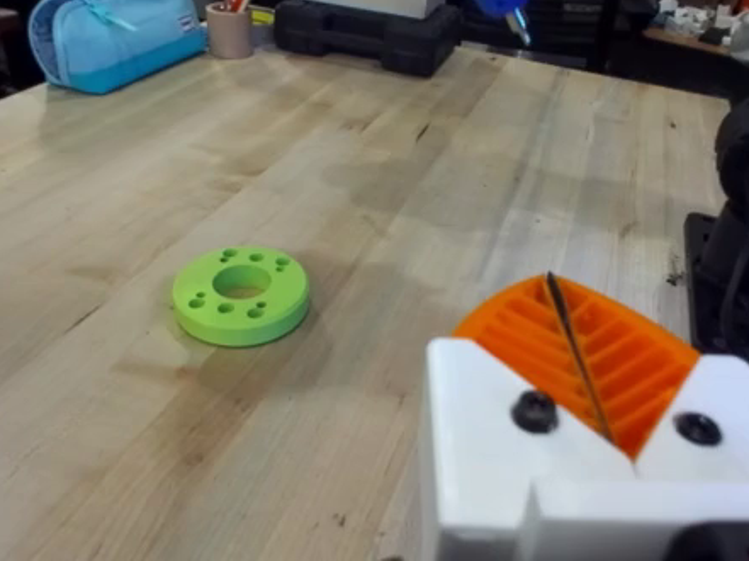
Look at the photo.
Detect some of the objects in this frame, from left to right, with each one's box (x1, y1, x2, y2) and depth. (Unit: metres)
green round disc: [172, 246, 309, 347]; 0.420 m
beige cup: [206, 3, 253, 60]; 0.805 m

